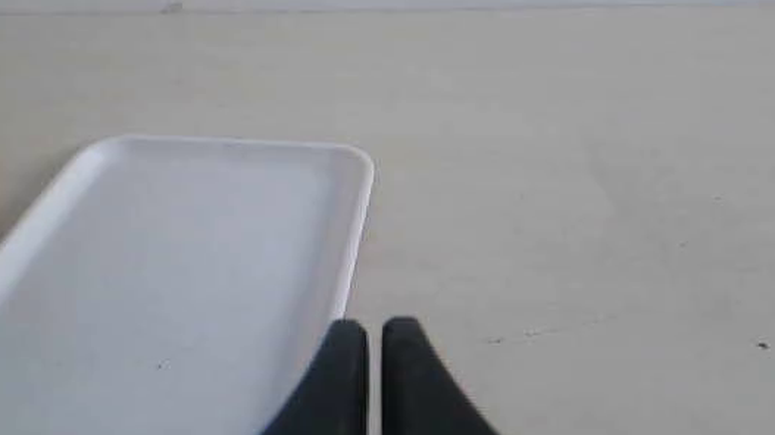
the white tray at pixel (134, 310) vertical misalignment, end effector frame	down 12.7cm
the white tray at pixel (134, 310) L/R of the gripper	left
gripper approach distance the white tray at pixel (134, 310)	23.1cm
